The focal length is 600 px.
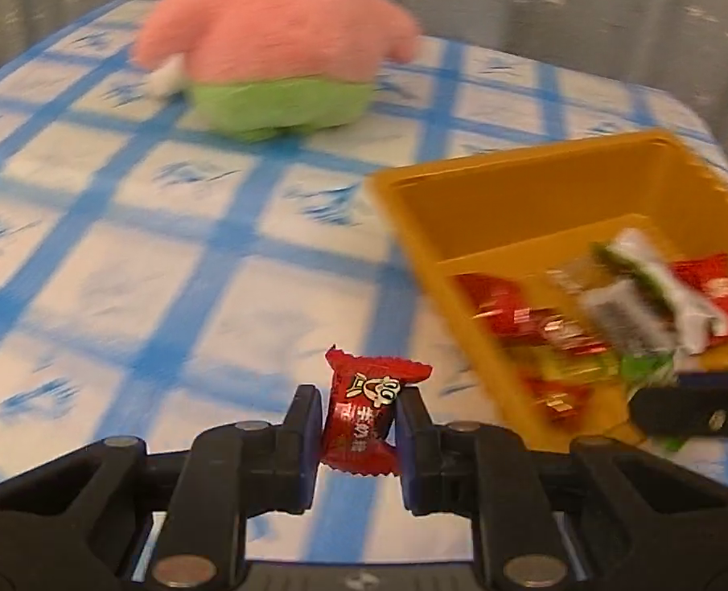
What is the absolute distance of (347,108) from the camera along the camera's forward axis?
1.572ft

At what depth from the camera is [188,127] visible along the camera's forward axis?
49.2 centimetres

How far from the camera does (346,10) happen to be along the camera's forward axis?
16.52 inches

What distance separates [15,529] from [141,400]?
257mm

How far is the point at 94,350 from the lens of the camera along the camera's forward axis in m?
0.32

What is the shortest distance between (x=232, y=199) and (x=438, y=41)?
408mm

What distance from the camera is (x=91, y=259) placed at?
0.37m

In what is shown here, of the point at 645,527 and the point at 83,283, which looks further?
the point at 83,283

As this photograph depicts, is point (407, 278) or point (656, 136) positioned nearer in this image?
point (407, 278)

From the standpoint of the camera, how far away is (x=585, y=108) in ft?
2.00

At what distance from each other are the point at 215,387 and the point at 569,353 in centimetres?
20.2

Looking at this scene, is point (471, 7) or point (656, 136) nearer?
point (656, 136)

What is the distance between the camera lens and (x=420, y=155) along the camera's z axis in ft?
1.64

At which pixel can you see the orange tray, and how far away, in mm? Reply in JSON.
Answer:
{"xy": [545, 194], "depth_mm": 408}

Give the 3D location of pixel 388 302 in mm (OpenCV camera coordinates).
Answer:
(15, 5, 378)

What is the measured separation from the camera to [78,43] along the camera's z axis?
0.61m

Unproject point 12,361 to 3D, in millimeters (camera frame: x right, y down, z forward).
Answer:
(-206, 42, 309)

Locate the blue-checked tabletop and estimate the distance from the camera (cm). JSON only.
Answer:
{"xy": [71, 259], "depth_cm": 37.1}

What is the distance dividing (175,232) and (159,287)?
0.05m
